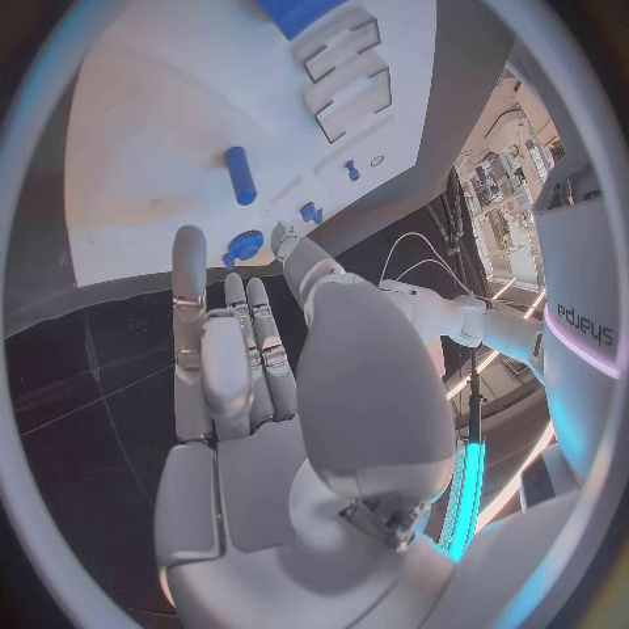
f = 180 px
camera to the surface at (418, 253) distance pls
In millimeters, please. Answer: 641
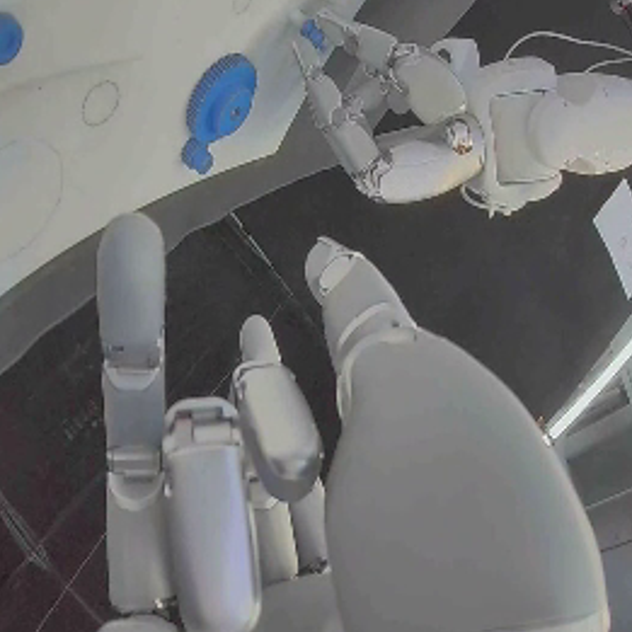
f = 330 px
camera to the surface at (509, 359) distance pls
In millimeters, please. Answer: 937
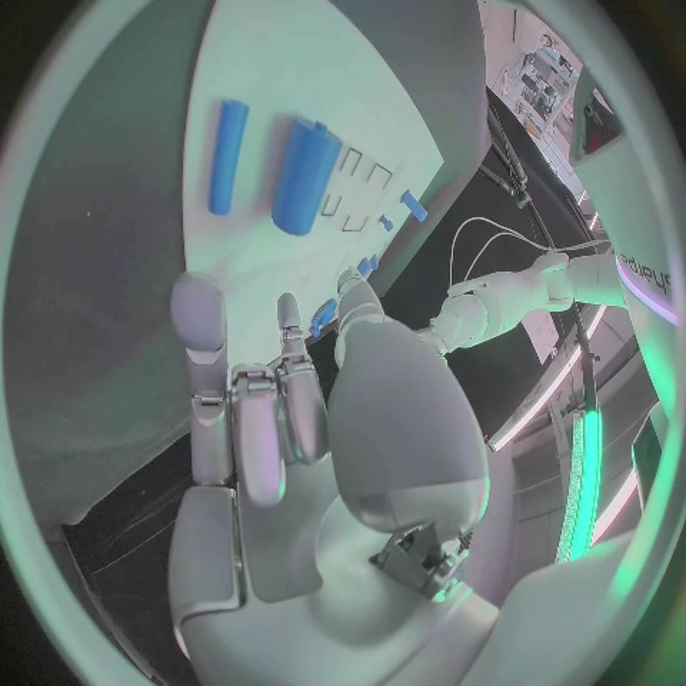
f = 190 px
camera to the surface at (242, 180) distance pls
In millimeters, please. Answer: 96
